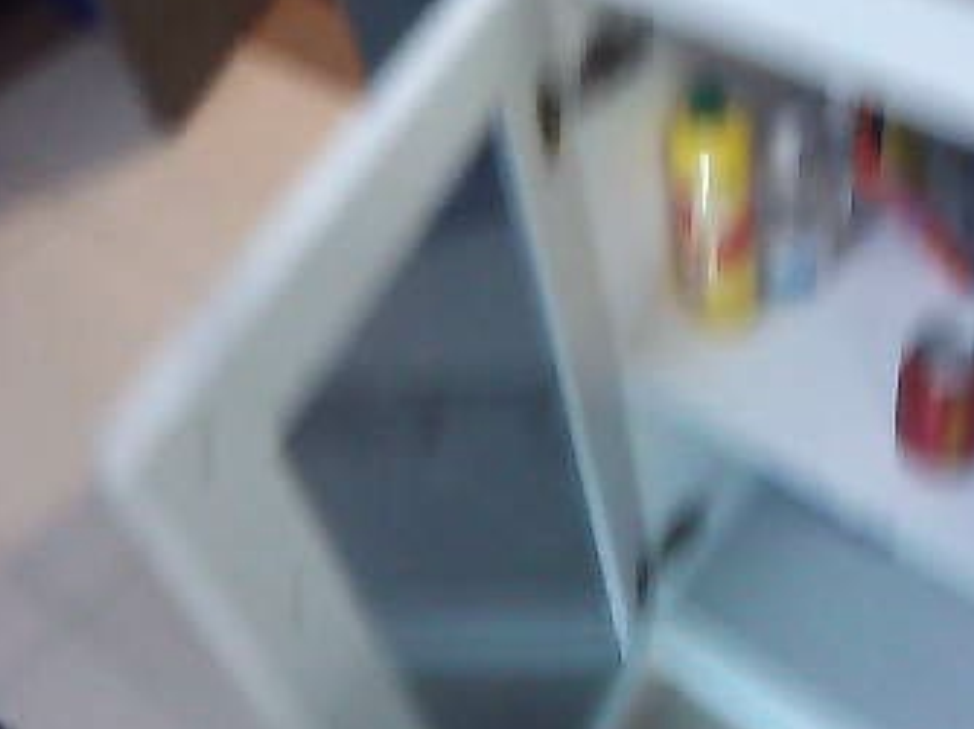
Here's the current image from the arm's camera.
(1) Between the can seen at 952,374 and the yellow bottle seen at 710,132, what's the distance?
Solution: roughly 9.2 in
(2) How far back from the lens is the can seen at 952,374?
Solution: Depth: 34.5 in.
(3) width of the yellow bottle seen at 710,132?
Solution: About 2.4 in across.
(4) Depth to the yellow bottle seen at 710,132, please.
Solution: Approximately 36.3 in.
